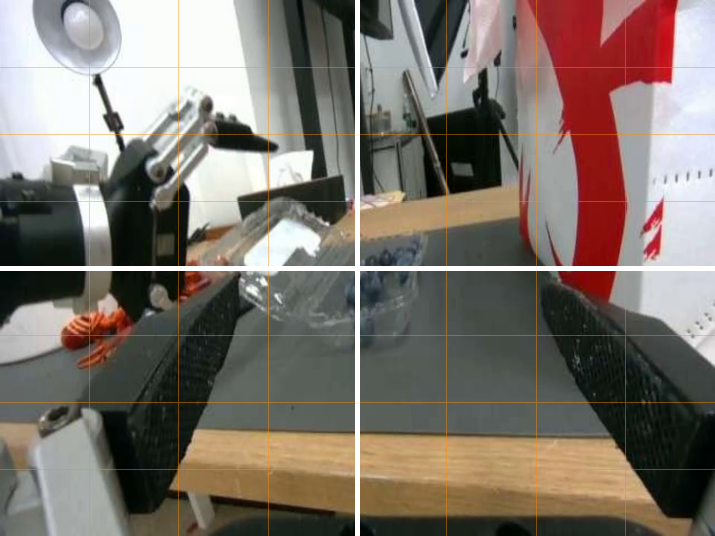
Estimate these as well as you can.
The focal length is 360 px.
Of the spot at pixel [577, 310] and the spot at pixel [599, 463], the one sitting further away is the spot at pixel [599, 463].
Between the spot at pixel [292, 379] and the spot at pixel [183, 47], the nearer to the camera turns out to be the spot at pixel [292, 379].
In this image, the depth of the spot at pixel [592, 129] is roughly 211 millimeters.
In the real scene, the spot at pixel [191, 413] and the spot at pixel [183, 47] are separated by 996 millimeters, point to point.
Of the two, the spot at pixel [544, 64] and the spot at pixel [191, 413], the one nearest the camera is the spot at pixel [191, 413].
